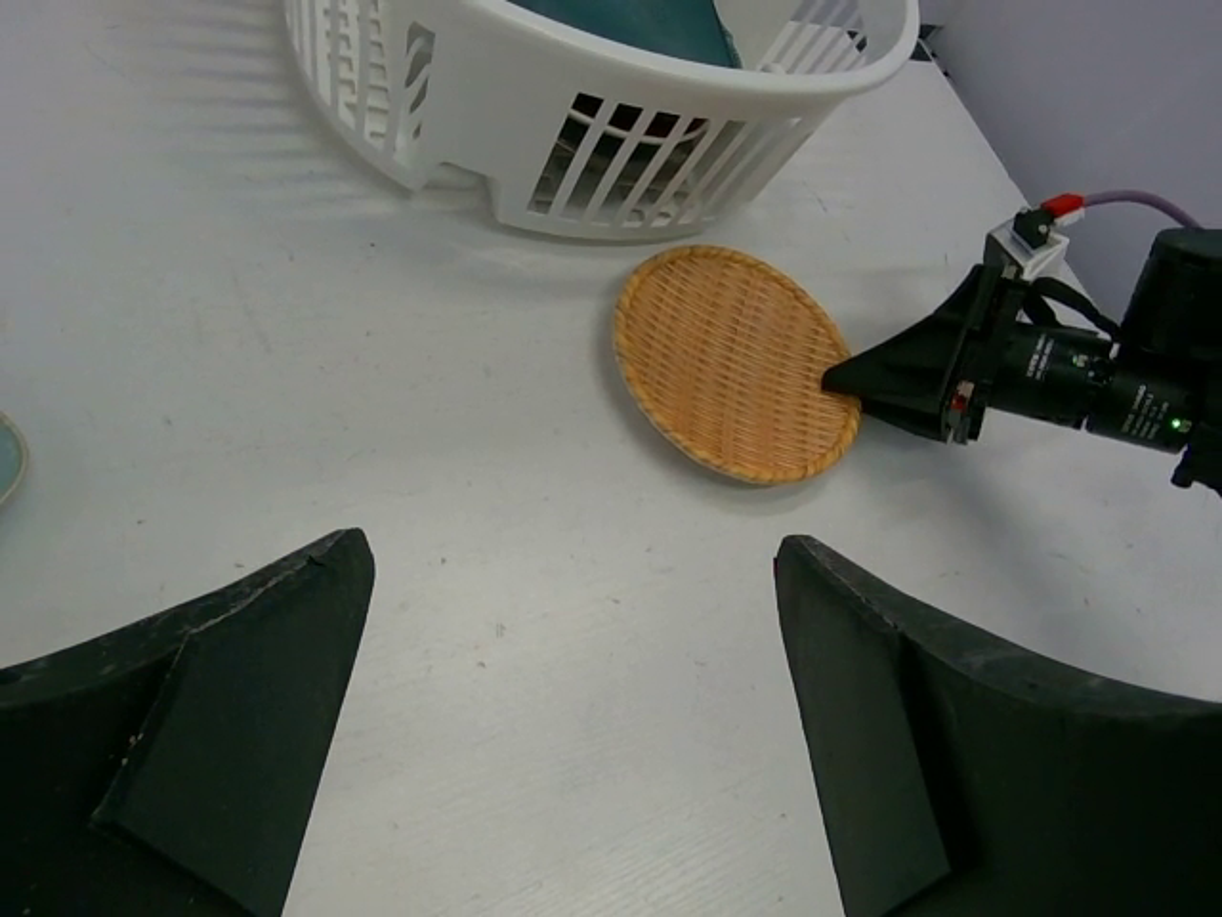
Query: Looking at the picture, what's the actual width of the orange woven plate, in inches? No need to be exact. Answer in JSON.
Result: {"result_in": 7}
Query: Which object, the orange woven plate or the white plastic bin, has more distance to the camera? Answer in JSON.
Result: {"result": "orange woven plate"}
